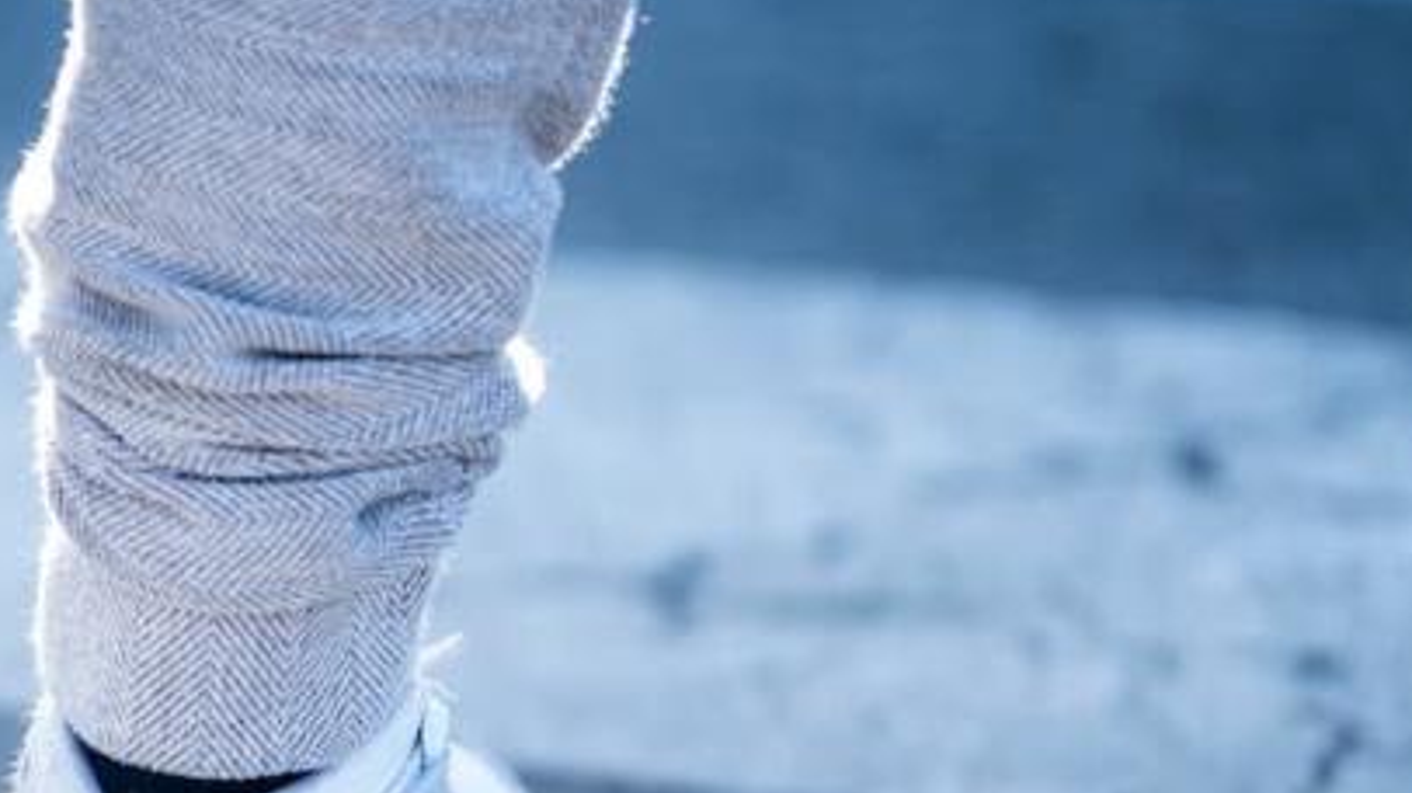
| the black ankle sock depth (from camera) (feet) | 5.6 |
